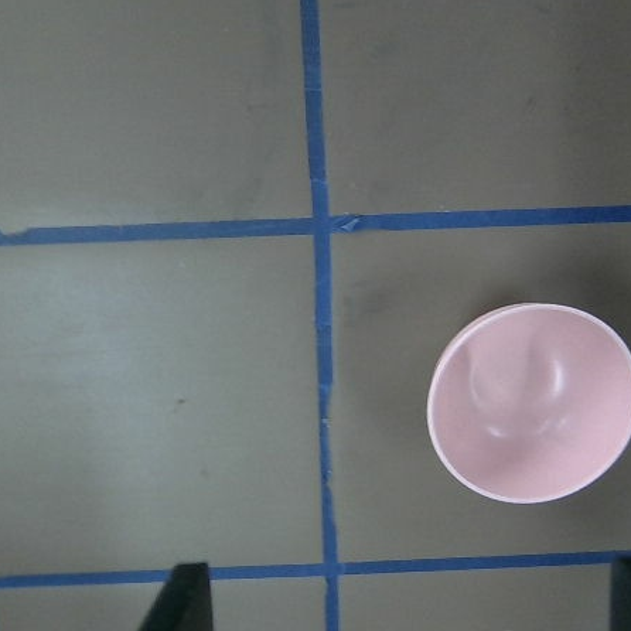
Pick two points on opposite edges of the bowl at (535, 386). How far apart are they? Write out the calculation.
Actual span ≈ 11.8 cm
Edges: (534, 303), (534, 502)
Span in the image = 502 - 303 = 199 px
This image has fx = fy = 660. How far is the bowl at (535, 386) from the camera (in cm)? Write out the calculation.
Depth = focal length × actual span / span in the image = 660 × 11.8 / 199 = 39.1 cm
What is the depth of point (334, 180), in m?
0.384
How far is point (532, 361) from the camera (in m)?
0.416
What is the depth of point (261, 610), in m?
0.464
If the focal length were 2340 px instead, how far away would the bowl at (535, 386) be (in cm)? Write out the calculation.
Depth = focal length × actual span / span in the image = 2340 × 11.8 / 199 = 138.8 cm
